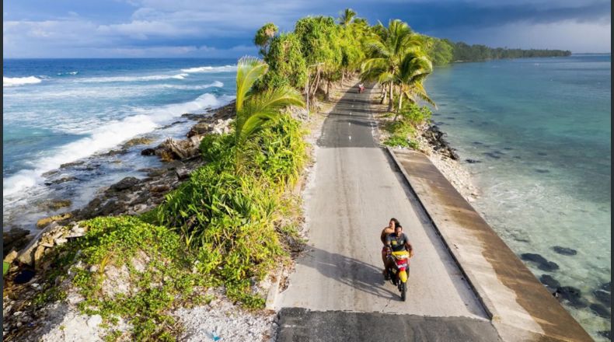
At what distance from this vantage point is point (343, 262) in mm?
10203

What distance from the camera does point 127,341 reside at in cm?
721

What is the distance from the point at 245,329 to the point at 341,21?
186 ft

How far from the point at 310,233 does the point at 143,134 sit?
28.0 meters

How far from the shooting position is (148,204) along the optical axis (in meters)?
16.3

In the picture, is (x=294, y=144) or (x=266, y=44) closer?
(x=294, y=144)

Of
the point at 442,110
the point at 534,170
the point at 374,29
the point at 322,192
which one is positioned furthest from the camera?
the point at 374,29

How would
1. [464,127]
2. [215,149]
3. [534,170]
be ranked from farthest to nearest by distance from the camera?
[464,127], [534,170], [215,149]

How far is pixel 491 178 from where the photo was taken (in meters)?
22.6

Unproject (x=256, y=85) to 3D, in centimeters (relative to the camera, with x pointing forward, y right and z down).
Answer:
(2423, -310, -524)

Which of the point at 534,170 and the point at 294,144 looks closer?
the point at 294,144

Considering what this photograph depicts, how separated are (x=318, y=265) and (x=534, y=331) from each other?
484cm

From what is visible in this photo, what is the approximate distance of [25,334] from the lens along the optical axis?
23.0 feet

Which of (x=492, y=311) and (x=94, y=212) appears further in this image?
(x=94, y=212)

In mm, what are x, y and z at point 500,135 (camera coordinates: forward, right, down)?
(34344, 16685, -3055)

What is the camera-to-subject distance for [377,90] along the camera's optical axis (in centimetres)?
5491

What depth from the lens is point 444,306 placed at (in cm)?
845

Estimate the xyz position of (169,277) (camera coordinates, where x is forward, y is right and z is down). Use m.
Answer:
(8.85, -3.05, 2.38)

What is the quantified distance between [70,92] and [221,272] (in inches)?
2669

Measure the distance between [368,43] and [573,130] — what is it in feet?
74.9

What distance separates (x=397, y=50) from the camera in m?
28.7

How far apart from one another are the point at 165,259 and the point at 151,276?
59cm

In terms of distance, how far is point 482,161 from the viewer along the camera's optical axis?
26141mm
